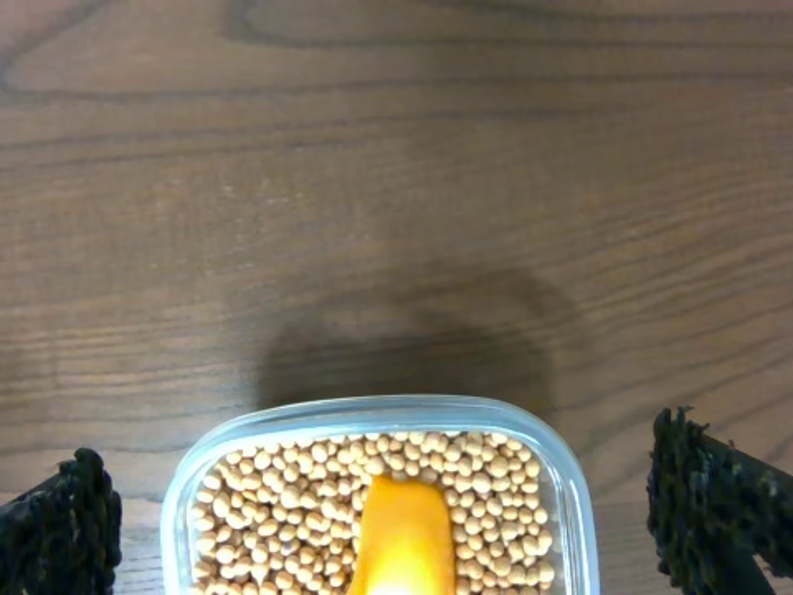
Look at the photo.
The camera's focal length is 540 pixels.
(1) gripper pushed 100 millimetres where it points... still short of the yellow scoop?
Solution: nope
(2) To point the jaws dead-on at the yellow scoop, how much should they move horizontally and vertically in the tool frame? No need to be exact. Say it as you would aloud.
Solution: right: fifteen millimetres / down: ninety-one millimetres
